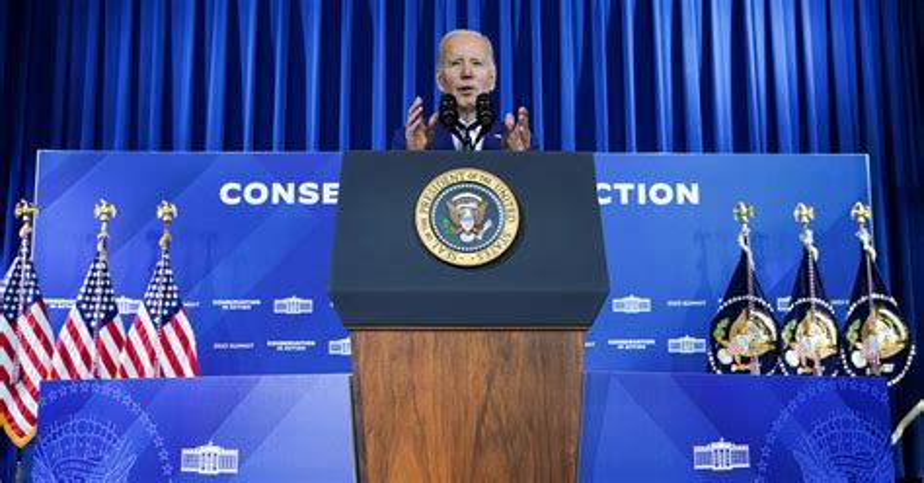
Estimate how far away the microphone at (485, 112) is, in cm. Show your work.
Opposite edges: (482, 93), (487, 130)
Real size across the view ≈ 9.9 cm
Size in the image = √((487 − 482)² + (130 − 93)²) = 37 px
Focal length ≈ 2000 px
Distance = focal length × real size ÷ size in the image = 2000 × 9.9 ÷ 37 = 535.1 cm
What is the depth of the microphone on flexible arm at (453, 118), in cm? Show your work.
Opposite edges: (442, 94), (465, 150)
Real size across the view ≈ 16.1 cm
Size in the image = √((465 − 442)² + (150 − 94)²) = 61 px
Distance = focal length × real size ÷ size in the image = 2000 × 16.1 ÷ 61 = 527.9 cm
